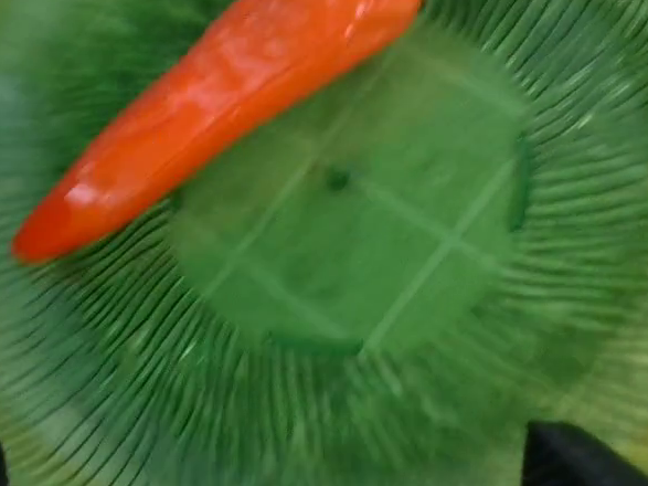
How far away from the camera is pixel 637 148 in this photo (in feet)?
0.834

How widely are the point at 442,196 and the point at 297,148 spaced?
46mm

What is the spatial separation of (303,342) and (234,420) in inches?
1.10

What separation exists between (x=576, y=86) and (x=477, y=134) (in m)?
0.027

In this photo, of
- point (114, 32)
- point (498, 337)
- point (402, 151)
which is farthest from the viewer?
point (114, 32)

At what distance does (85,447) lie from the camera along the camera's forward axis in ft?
0.842

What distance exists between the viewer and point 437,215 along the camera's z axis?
27.0 cm

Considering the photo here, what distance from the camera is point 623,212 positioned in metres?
0.253

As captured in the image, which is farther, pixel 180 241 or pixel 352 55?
pixel 180 241

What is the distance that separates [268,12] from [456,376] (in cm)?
10.7

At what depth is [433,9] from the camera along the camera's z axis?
0.285m

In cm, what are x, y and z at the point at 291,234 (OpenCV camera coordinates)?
(-0.9, -0.2, 28.4)

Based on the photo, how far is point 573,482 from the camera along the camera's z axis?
10.2cm

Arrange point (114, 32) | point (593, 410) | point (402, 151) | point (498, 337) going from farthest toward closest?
point (114, 32) > point (402, 151) > point (498, 337) > point (593, 410)

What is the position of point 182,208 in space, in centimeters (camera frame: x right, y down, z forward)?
(-4.2, -1.0, 29.8)

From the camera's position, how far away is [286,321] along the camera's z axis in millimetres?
277

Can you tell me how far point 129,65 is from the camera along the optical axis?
1.016ft

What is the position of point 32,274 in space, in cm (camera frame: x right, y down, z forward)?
(-8.6, 0.9, 28.9)

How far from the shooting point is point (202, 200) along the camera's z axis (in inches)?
11.66

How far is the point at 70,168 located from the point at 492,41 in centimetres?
13.0

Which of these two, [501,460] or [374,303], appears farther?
[374,303]

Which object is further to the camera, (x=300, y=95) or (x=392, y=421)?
(x=300, y=95)
